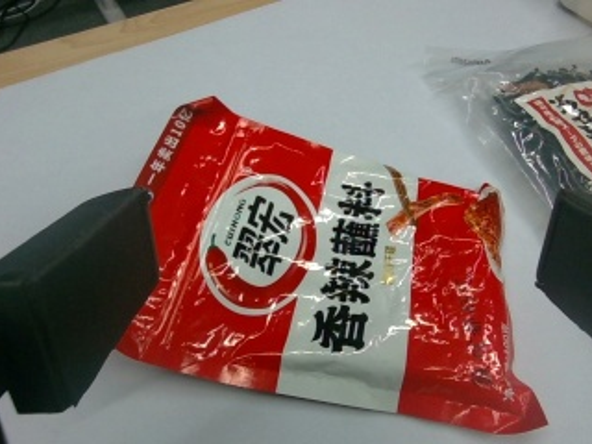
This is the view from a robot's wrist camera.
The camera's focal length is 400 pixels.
[request] Could you estimate how far pixel <137, 132> is from the camera? No need to be exact.
[reply] 29 cm from the camera.
[request] So how far away from us is pixel <302, 61> in this picture? No need to be exact.
[reply] Looks like 34 cm.
[request] Estimate the camera's range to pixel <345, 37>. No need to be exact.
[reply] Somewhere near 36 cm.
[request] Which object, pixel <45, 23> or pixel <298, 417>, has more distance to the camera?
[reply] Pixel <45, 23>, I'd say.
